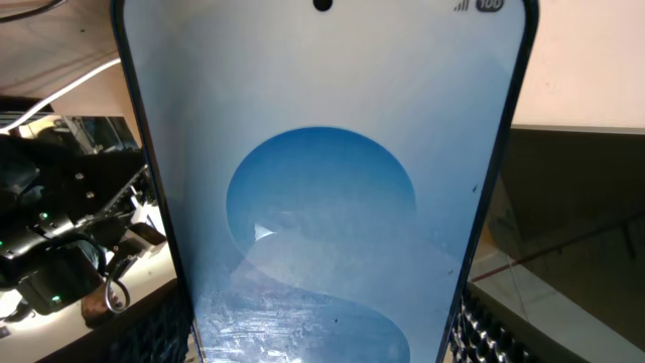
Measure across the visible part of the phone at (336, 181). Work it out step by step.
True size ≈ 8.5 cm
Endpoints: (154, 181), (494, 181)
Apparent size = 494 - 154 = 340 px
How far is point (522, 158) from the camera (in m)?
0.838
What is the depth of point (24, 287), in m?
0.339
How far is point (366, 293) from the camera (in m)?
0.095
